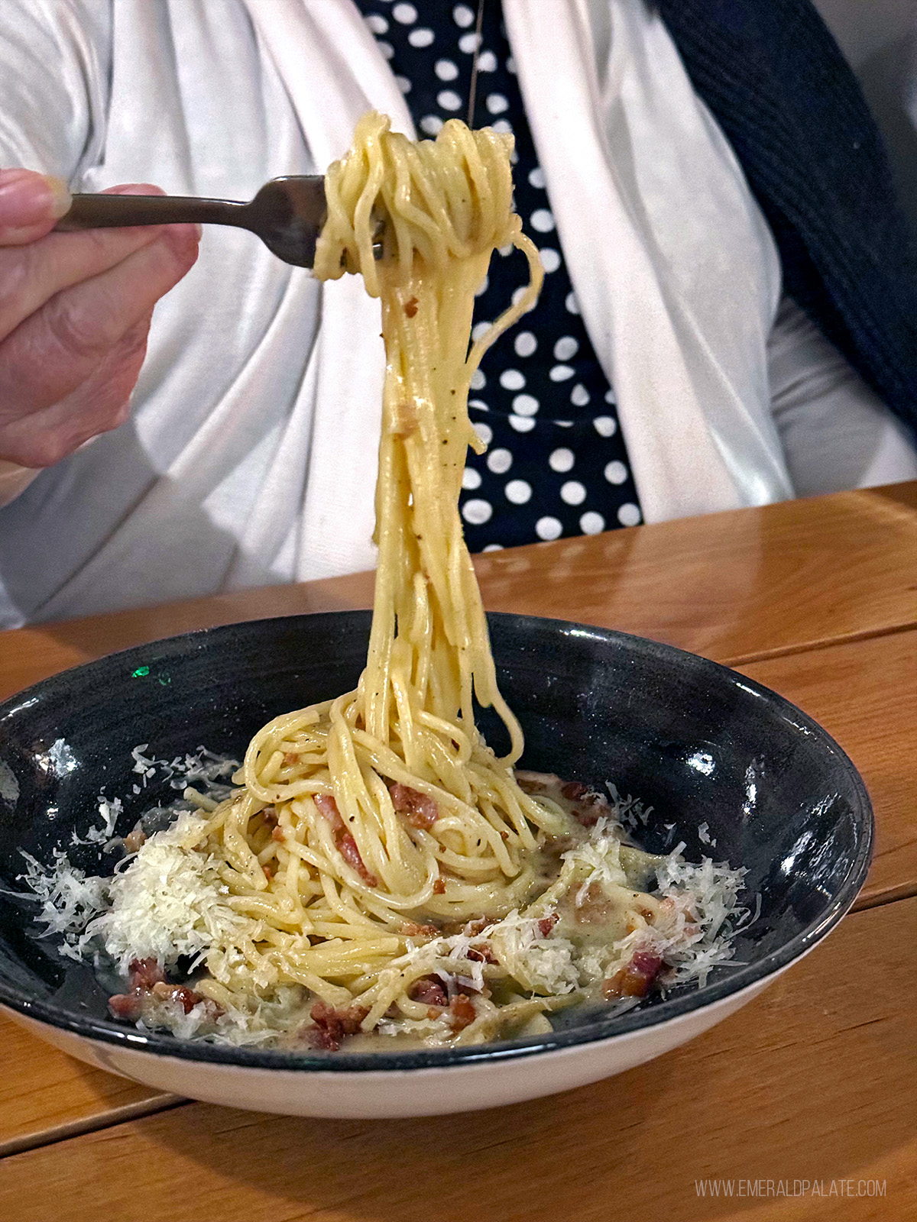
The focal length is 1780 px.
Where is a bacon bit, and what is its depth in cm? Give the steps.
Location: (344, 837)
Endpoints: (318, 793), (371, 886)
Size in the image = √((371 − 318)² + (886 − 793)²) = 107 px
Physical size ≈ 3.4 cm
Distance = focal length × physical size ÷ size in the image = 1780 × 3.4 ÷ 107 = 56.6 cm
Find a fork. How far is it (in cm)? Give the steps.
Location: (263, 214)
Endpoints: (65, 214), (324, 217)
Size in the image = √((324 − 65)² + (217 − 214)²) = 259 px
Physical size ≈ 7.8 cm
Distance = focal length × physical size ÷ size in the image = 1780 × 7.8 ÷ 259 = 53.6 cm
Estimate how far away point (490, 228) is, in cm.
55.6
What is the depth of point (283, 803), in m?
0.590
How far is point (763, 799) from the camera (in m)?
0.549
